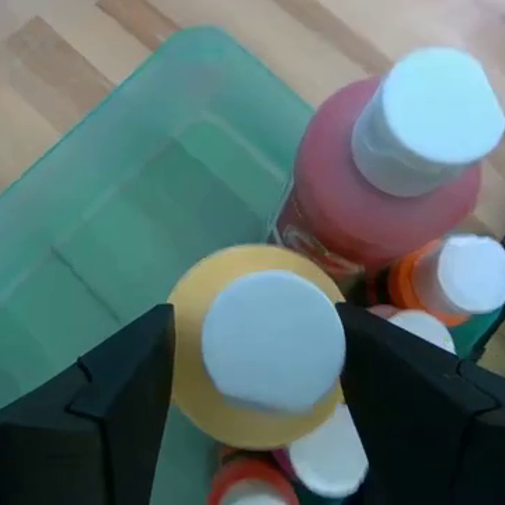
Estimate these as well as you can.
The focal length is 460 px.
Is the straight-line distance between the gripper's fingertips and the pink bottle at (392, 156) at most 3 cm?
no

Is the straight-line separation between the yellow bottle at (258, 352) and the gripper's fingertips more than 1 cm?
yes

